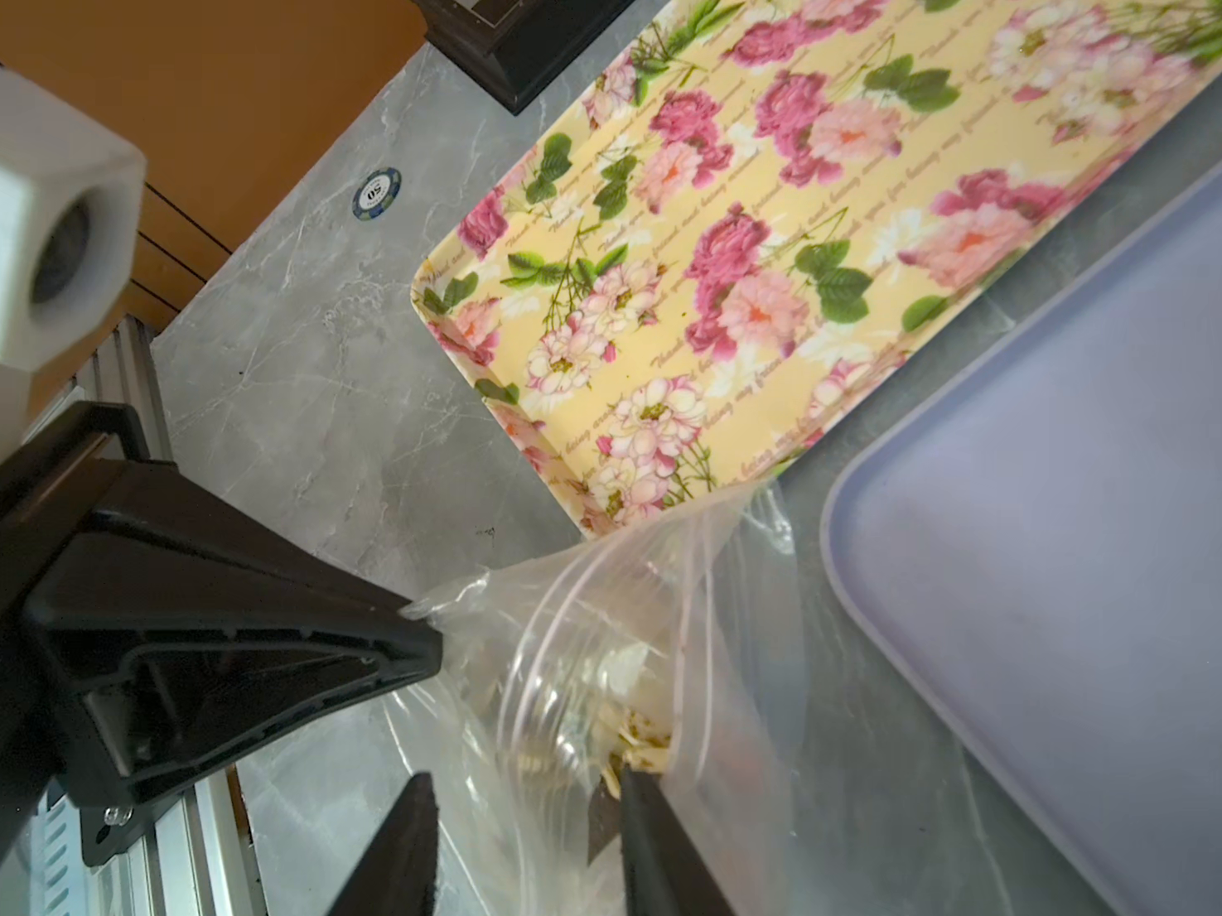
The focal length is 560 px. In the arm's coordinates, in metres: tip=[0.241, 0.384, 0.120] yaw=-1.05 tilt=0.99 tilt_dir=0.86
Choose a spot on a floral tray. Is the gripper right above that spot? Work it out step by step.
Floral tray: pixel (808, 167)
Spot straight below the gripper: (674, 787)
Offset right in the image: about 0.079 m
Offset up in the image: about 0.214 m
Image right, in the arm's axes = (cos(yaw), sin(yaw)) = (cos(-1.05), sin(-1.05)) = (0.498, -0.867)
Image up, in the arm's axes = (-sin(yaw), cos(yaw)) = (0.867, 0.498)
Move = offset right * image right + offset up * image up = 0.079 * (0.498, -0.867) + 0.214 * (0.867, 0.498) = (0.225, 0.038) m
Goal = tip + move = (0.241, 0.384) + (0.225, 0.038) = (0.466, 0.422) m
Length of the move = sqrt(0.225^2 + 0.038^2) = 0.228 m
Lined up (within 0.02 m)? 0.228 >= 0.02, so no
